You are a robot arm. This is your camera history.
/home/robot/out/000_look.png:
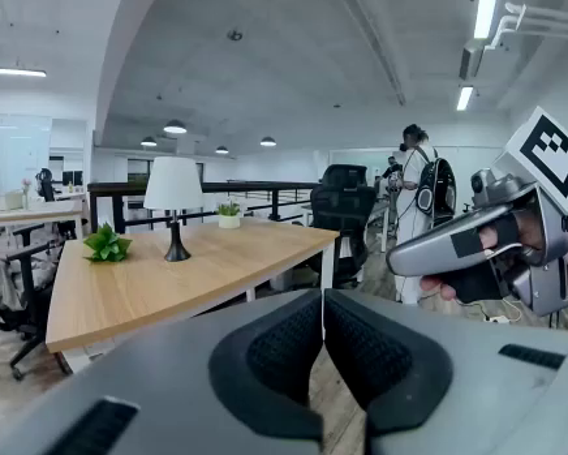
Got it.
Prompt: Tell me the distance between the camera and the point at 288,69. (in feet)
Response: Estimated at 12.1 ft.

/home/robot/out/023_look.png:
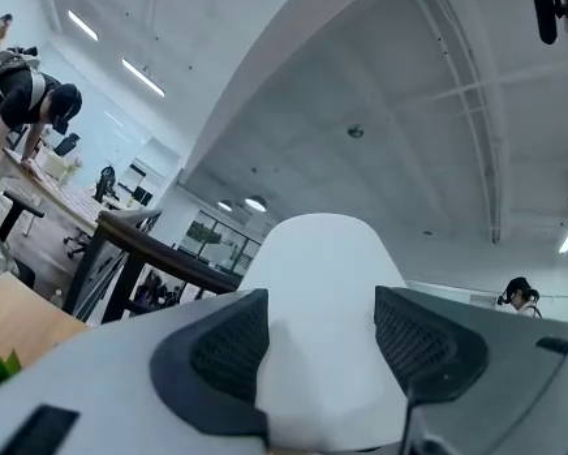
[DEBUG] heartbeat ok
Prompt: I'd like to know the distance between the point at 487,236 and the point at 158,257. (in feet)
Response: I'd say 21.0 ft.

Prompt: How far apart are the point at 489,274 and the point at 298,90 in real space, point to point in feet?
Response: About 20.6 ft, straight-line.

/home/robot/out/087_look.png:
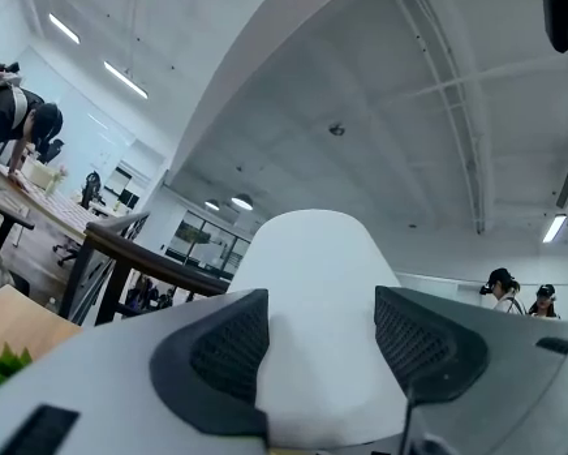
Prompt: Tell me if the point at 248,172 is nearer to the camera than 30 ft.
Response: Yes.

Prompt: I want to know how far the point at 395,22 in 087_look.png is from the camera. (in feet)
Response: About 3.9 ft from the camera.

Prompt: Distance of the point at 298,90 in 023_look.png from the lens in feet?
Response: Depth: 9.2 ft.

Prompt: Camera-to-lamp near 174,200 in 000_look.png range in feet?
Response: Depth: 2.1 ft.

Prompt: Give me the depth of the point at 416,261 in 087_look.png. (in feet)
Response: Its depth is about 16.8 ft.

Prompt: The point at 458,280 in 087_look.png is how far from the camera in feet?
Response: The depth is 13.8 ft.

